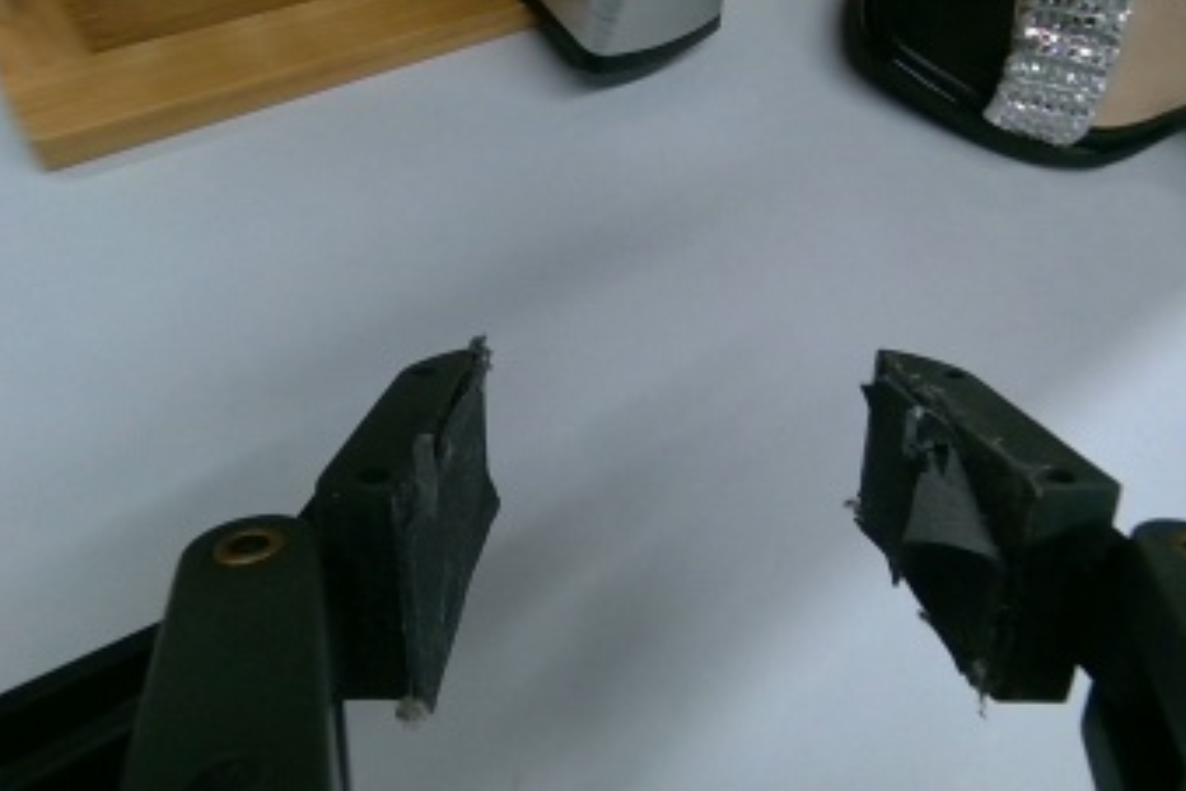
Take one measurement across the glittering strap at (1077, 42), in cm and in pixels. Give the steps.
Actual span ~ 3.2 cm
Edges: (1014, 26), (1119, 54)
Span in the image = sqrt((1119 - 1014)**2 + (54 - 26)**2) = 109 px
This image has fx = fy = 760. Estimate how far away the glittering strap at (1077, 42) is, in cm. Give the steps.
Distance from the camera = focal length * actual span / span in the image = 760 * 3.2 / 109 = 22.3 cm
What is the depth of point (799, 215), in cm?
22.1
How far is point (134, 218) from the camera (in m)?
0.174
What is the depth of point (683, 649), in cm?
16.4
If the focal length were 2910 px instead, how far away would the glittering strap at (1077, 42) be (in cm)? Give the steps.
Distance from the camera = focal length * actual span / span in the image = 2910 * 3.2 / 109 = 85.4 cm
